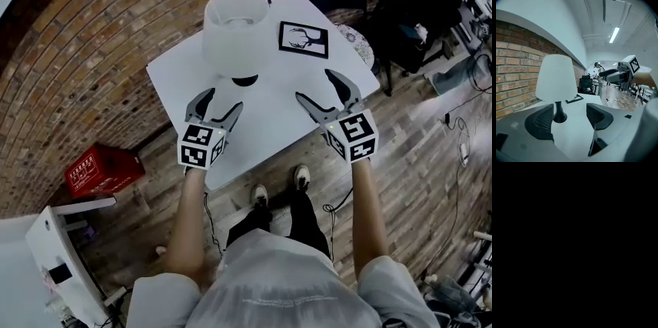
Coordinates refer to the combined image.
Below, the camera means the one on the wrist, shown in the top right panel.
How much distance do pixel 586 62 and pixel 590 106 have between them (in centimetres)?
346.8

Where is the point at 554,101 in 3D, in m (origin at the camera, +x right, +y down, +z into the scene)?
(-0.083, 0.076, 0.158)

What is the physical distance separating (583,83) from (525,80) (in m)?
1.70

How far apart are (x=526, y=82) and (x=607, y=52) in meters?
4.12

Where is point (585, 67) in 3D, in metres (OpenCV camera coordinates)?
(0.554, -0.829, 2.844)

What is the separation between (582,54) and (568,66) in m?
1.82

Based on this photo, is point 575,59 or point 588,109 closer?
point 588,109

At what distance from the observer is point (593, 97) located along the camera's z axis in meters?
0.57

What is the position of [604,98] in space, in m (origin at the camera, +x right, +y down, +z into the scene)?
(1.252, 0.789, 1.968)

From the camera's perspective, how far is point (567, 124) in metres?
0.22

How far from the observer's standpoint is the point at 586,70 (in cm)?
346.2

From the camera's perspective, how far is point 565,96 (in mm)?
181

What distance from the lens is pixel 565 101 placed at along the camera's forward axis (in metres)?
0.45

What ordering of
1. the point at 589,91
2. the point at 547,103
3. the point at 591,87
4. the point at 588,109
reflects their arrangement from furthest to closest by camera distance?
the point at 591,87, the point at 589,91, the point at 547,103, the point at 588,109

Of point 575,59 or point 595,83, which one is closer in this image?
point 575,59

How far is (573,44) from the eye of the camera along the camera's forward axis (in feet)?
2.60

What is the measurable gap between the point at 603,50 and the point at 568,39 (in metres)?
3.36

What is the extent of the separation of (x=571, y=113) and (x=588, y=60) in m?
3.54

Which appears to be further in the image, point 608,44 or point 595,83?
point 608,44

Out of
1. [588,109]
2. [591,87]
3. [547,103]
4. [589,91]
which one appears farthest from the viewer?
[591,87]

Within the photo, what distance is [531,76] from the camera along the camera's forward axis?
29.9 cm

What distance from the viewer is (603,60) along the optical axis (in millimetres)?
3017

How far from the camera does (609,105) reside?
58.70 inches
